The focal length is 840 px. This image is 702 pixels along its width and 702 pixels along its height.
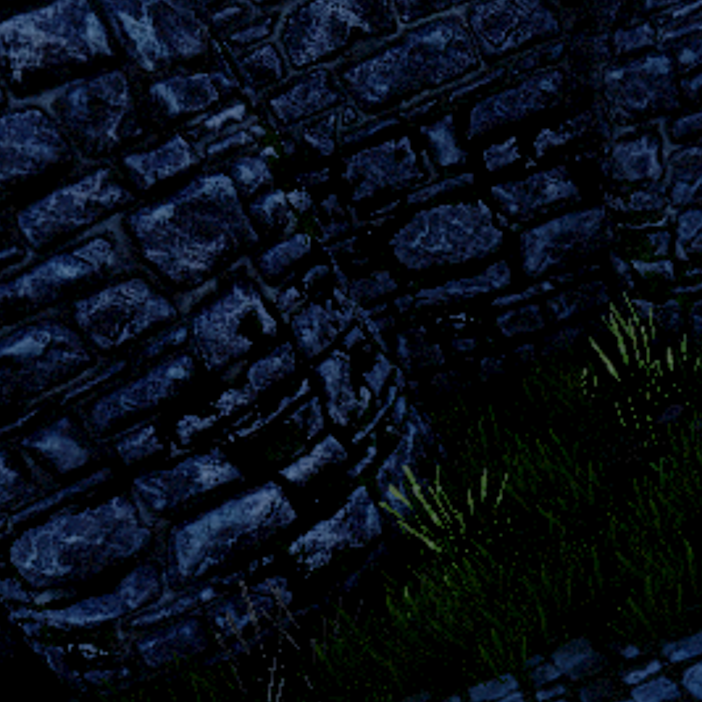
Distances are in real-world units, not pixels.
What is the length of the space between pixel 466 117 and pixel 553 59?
1.05 meters

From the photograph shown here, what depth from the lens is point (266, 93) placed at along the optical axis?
31.4ft

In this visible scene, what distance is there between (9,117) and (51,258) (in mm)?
932

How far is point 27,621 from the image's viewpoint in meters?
7.65

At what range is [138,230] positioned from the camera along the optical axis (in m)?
6.56

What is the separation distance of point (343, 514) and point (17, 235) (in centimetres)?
320

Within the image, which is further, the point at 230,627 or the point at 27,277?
the point at 230,627

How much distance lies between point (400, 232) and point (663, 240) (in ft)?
9.79

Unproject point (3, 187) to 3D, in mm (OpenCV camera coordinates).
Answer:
(-2305, -1042, 6348)

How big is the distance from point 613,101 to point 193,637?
6364 millimetres

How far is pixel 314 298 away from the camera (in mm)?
7561

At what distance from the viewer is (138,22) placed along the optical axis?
665 centimetres

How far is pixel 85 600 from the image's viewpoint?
7.16 meters

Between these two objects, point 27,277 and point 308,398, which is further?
point 308,398

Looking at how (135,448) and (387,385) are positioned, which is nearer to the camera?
(135,448)

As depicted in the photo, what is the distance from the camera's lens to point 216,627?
6.97 meters

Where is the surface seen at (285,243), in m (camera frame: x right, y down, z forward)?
(-0.50, -0.84, 7.34)

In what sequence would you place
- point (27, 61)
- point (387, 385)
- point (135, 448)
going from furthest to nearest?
point (387, 385) > point (135, 448) > point (27, 61)

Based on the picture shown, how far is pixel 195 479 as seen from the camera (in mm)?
6957

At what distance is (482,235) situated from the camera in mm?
9779

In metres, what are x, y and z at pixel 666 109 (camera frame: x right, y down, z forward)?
(2.98, -2.22, 7.97)

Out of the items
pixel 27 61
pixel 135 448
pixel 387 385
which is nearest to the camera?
pixel 27 61

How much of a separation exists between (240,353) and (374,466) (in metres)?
1.61
